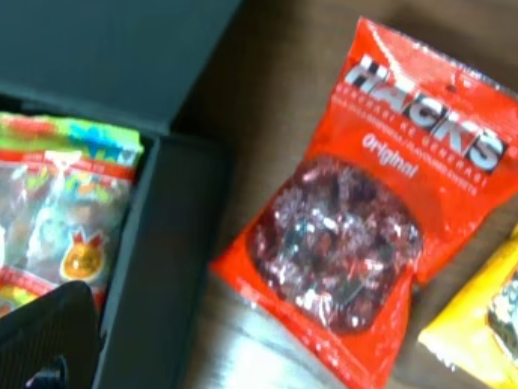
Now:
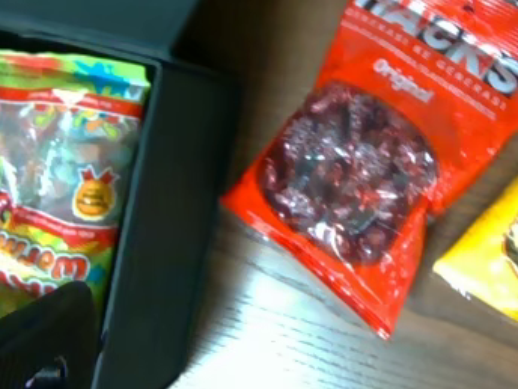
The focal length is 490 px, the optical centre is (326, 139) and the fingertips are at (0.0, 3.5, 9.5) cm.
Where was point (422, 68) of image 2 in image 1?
[408, 144]
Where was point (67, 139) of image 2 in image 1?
[58, 201]
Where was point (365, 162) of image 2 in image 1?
[353, 233]
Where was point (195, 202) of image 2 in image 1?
[185, 269]
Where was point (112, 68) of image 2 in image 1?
[106, 132]
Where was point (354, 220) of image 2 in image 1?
[342, 290]
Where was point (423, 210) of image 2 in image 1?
[409, 280]
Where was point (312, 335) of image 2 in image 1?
out of view
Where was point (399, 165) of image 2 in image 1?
[386, 236]
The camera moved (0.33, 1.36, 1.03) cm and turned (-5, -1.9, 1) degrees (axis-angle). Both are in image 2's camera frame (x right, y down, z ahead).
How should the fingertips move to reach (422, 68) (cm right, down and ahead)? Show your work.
Same point in image 1: (408, 144)
Lens distortion: small
Without the rotation = (408, 144) rotated by (5, 1.9, -1) degrees = (425, 99)
Disparity in y = 99 - 68 = 31 px
Pixels from centre = 99 - 139 = -40 px
Depth = (focal length * move down - pixels from centre * move ahead) / disparity = (490 * 1.36 - (-40) * 1.03) / 31 = (666.4 - (-41.2)) / 31 = 707.6 / 31 = 22.8 cm
Right of the camera = (x - centre x) * depth / focal length = (422 - 326) * 22.8 / 490 = 4.5 cm
Down from the camera = (y - centre y) * depth / focal length = (68 - 139) * 22.8 / 490 = -3.3 cm
Offset = (right, down, depth) - fingertips = (4.5, -3.3, 22.8) - (0.0, 3.5, 9.5) = (4.5, -6.8, 13.3) cm
If I closed now, would that point be between the fingertips? no
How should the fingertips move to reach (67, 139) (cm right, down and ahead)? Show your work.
Same point in image 1: (58, 201)
Lens distortion: small
Without the rotation = (58, 201) rotated by (5, 1.9, -1) degrees = (81, 162)
Disparity in y = 162 - 139 = 23 px
Pixels from centre = 162 - 139 = 23 px
Depth = (focal length * move down - pixels from centre * move ahead) / disparity = (490 * 1.36 - 23 * 1.03) / 23 = (666.4 - 23.69) / 23 = 642.71 / 23 = 27.9 cm
Right of the camera ~ -14.9 cm
Down from the camera ~ 0.0 cm
Offset = (right, down, depth) - fingertips = (-14.9, 0.0, 27.9) - (0.0, 3.5, 9.5) = (-14.9, -3.5, 18.4) cm
If I closed now, would that point be between the fingertips? no
